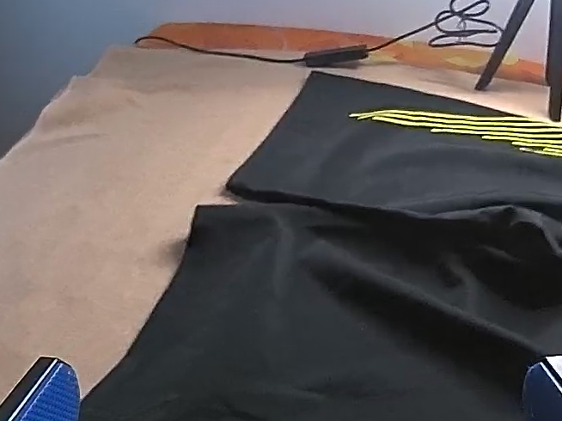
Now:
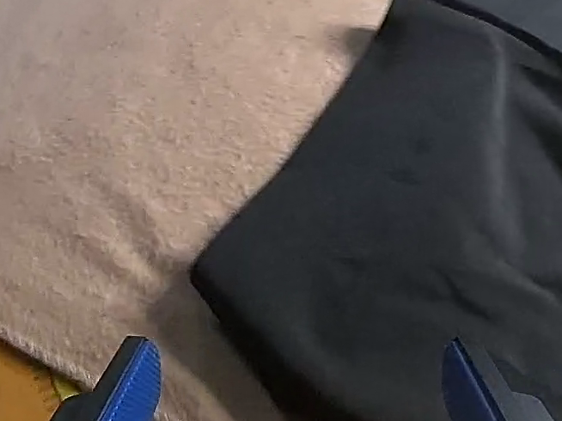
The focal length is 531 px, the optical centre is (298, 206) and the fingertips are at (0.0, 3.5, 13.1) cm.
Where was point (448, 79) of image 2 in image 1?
[240, 262]
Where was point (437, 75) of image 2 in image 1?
[233, 261]
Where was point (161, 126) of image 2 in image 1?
[55, 342]
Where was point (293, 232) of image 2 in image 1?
[128, 394]
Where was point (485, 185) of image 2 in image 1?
[264, 332]
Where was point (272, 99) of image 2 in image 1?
[121, 309]
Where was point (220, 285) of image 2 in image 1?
out of view
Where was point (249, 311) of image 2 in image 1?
out of view
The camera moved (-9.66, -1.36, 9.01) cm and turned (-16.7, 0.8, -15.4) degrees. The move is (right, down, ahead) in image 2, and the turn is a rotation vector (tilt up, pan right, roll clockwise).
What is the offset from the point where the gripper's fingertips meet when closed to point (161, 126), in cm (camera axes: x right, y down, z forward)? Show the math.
Match in image 1: (55, 342)
Lens distortion: too large to triangulate
Depth ~ 18.1 cm
Right of the camera = (x - centre x) * depth / focal length = (161 - 298) * 18.1 / 531 = -4.7 cm
Down from the camera = (y - centre y) * depth / focal length = (126 - 206) * 18.1 / 531 = -2.7 cm
From the fingertips = (right, down, depth) - fingertips = (-4.7, -2.7, 18.1) - (0.0, 3.5, 13.1) = (-4.7, -6.2, 5.0) cm
Is that point where the fingertips would close? no
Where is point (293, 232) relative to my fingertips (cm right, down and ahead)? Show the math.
Match in image 1: (128, 394)
Lens distortion: too large to triangulate
Depth ~ 16.0 cm
Right of the camera = (x - centre x) * depth / focal length = (293 - 298) * 16.0 / 531 = -0.2 cm
Down from the camera = (y - centre y) * depth / focal length = (232 - 206) * 16.0 / 531 = 0.8 cm
From the fingertips = (right, down, depth) - fingertips = (-0.2, 0.8, 16.0) - (0.0, 3.5, 13.1) = (-0.2, -2.7, 2.9) cm
Is that point where the fingertips would close? no
